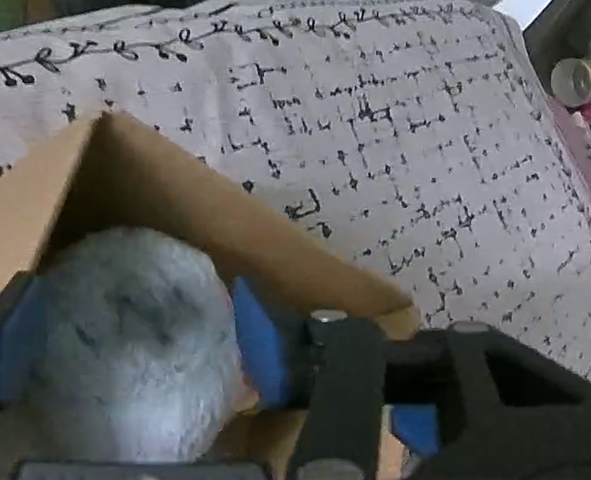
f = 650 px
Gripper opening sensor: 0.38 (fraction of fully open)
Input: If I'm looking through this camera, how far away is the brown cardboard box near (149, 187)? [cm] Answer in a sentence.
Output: The distance from the camera to the brown cardboard box near (149, 187) is 21.8 cm.
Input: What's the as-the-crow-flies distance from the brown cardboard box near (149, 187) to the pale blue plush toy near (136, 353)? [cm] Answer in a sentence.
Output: The 3D distance between the brown cardboard box near (149, 187) and the pale blue plush toy near (136, 353) comes to 5.8 cm.
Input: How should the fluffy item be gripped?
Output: Close the fingers gently around its sides, since it looks soft and easily squashed.
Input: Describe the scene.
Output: A brown cardboard box rests on a white fabric with a dark printed pattern, and a pale, fluffy object is inside it. Black gripper parts with blue pads reach in from the bottom of the view. A bit of pink and a small round object show at the right edge.
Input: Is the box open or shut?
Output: It is open at the top.
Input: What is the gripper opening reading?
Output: 0.38 of fully open
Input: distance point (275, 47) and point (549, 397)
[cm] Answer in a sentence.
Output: The Euclidean distance from point (275, 47) to point (549, 397) measures 32.8 cm.
